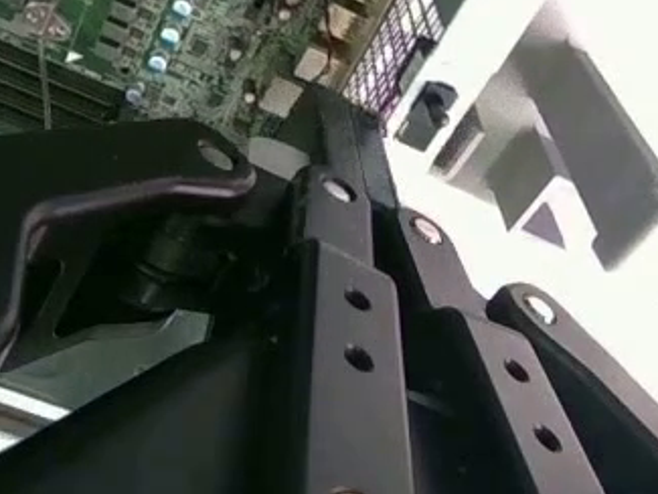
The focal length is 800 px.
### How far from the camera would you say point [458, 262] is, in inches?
4.9

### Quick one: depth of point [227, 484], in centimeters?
7.2

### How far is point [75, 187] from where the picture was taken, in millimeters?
90

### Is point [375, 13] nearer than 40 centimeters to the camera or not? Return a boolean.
true

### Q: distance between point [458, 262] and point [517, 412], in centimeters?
3.9

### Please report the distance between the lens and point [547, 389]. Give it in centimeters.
9.5

